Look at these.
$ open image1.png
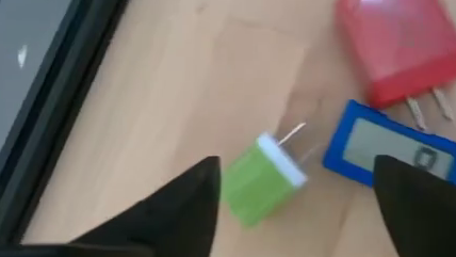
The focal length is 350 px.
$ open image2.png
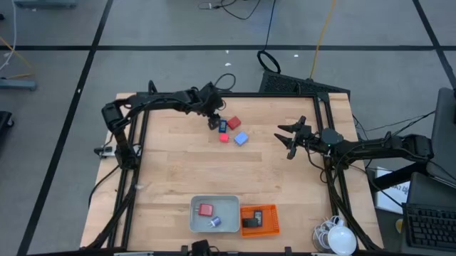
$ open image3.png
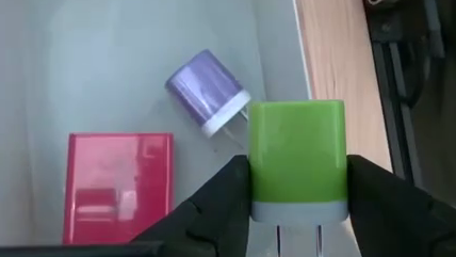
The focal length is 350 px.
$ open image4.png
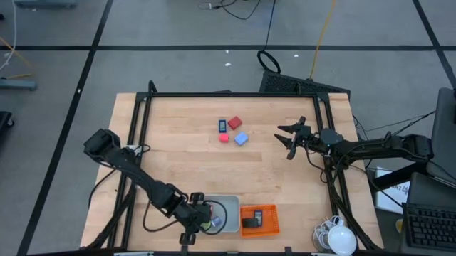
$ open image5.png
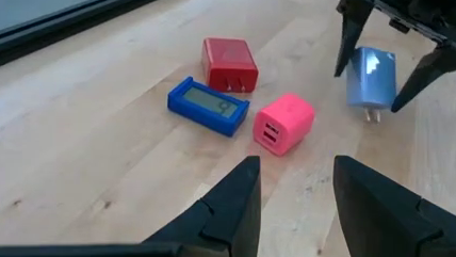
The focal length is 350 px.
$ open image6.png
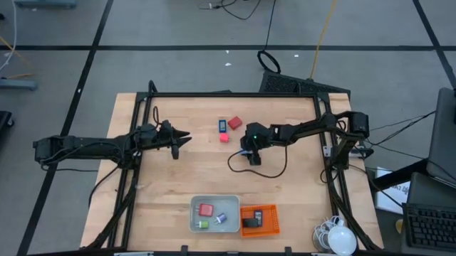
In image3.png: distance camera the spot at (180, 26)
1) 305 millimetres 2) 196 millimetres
2
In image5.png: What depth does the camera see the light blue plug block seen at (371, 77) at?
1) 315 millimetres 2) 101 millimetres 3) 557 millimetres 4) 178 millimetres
1
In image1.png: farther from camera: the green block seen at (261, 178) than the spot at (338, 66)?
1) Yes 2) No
2
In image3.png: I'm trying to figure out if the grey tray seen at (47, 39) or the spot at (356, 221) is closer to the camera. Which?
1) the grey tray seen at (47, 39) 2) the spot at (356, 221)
2
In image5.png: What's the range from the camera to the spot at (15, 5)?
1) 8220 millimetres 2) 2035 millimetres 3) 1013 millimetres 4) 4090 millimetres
2
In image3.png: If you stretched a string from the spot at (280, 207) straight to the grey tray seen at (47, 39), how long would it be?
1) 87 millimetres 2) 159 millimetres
2
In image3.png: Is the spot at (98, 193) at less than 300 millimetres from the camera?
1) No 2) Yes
2
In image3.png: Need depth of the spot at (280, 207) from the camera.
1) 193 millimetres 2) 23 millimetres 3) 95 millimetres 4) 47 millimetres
3
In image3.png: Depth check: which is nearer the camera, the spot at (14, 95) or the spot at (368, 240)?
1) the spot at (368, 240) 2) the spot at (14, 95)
1
